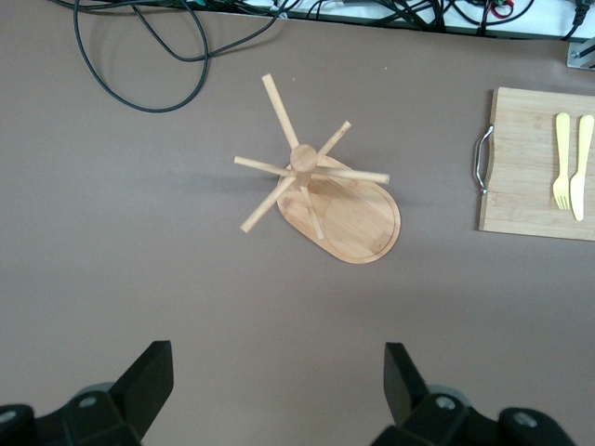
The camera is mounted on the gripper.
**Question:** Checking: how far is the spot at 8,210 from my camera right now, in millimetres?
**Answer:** 598 mm

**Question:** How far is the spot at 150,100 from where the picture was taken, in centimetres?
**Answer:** 59.9 cm

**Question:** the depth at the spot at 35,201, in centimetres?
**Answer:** 59.9 cm

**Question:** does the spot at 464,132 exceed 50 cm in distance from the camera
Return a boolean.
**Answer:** True

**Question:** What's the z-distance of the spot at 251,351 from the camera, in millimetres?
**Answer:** 615 mm

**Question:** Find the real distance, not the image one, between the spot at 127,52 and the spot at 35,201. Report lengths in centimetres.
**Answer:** 29.3 cm

